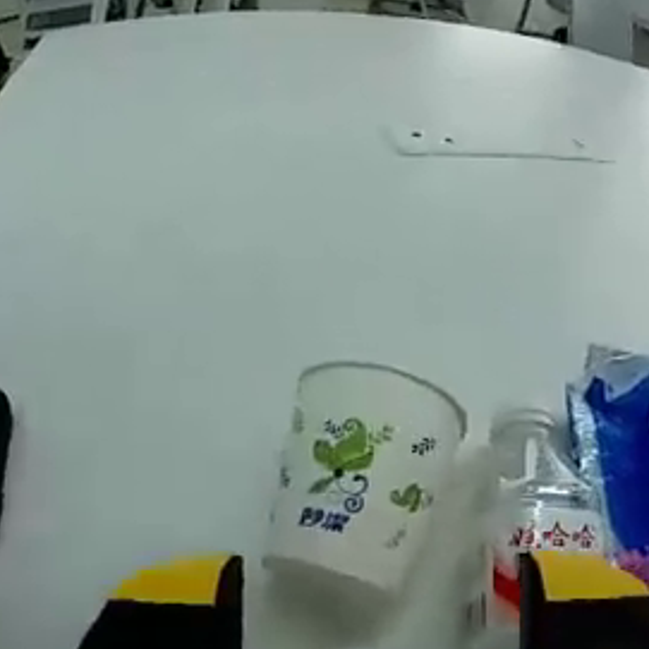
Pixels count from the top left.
The blue packet is the destination. Which way should the paper cup be pushed: left or right?
Right.
Is the paper cup too wide relative to a 30 millimetres gripper opening?
Yes.
